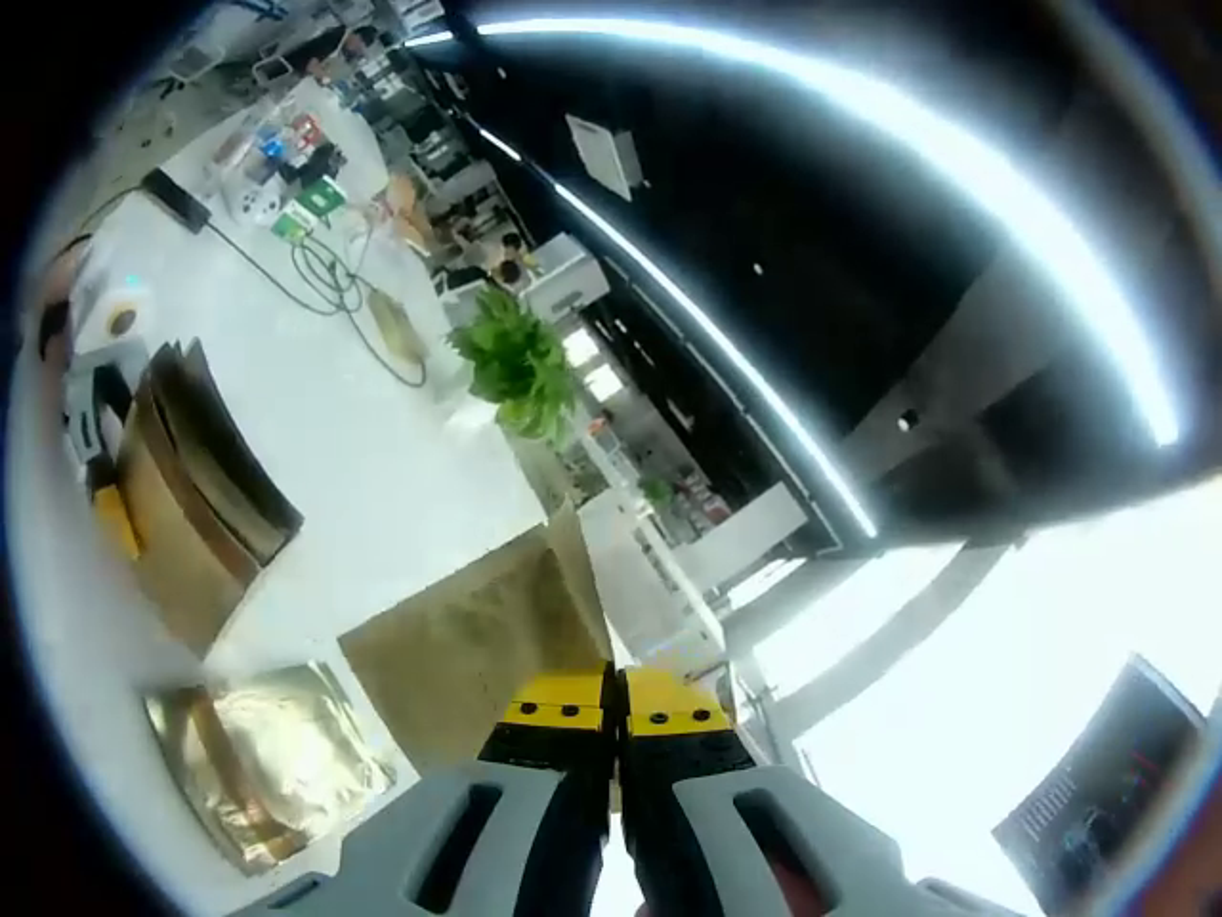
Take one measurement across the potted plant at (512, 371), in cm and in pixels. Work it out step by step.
Physical size ≈ 20.3 cm
Endpoints: (484, 400), (553, 331)
Size in pixels = √((553 - 484)² + (400 - 331)²) = 98 px
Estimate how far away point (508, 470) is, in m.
1.04
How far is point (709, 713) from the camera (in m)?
0.08
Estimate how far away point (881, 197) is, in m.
1.49
